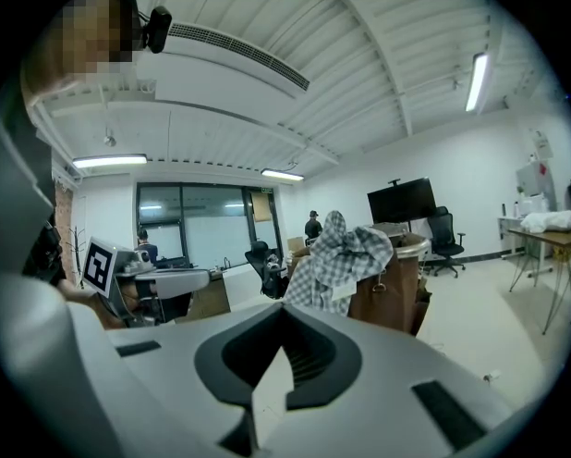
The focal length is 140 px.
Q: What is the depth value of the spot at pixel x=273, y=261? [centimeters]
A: 186 centimeters
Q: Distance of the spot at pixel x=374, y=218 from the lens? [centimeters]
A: 260 centimeters
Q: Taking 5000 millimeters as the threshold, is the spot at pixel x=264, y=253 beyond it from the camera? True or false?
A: false
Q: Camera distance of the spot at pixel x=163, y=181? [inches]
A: 96 inches
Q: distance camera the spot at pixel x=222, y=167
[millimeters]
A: 2984 millimeters
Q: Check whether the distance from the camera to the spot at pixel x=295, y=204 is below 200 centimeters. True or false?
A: false
